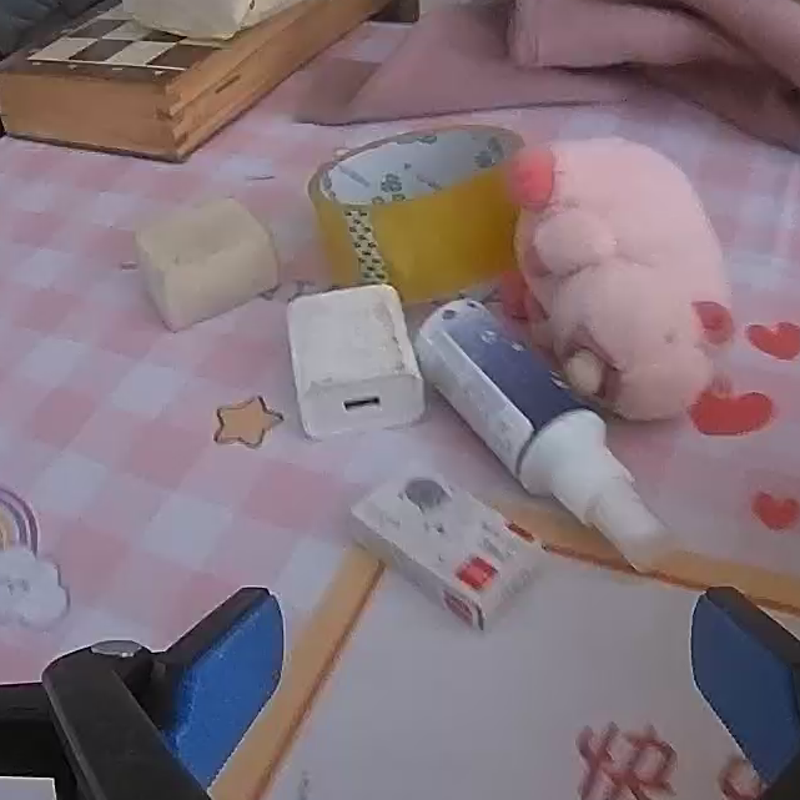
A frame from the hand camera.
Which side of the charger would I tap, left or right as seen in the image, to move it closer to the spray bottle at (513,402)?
left

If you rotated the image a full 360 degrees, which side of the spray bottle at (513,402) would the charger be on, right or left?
left

